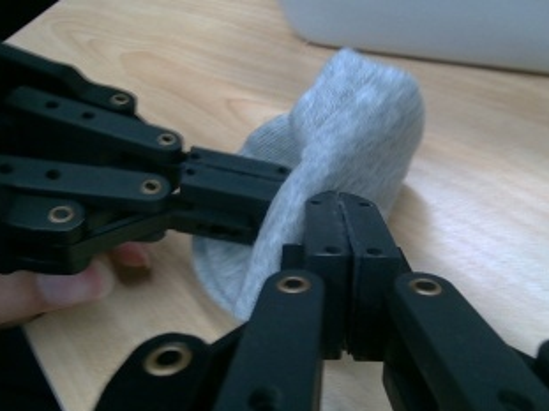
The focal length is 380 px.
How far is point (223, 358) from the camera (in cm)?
6.1
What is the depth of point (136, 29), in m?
0.29
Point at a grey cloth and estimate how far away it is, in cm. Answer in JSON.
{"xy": [345, 138], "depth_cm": 9.0}
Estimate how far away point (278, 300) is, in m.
0.07
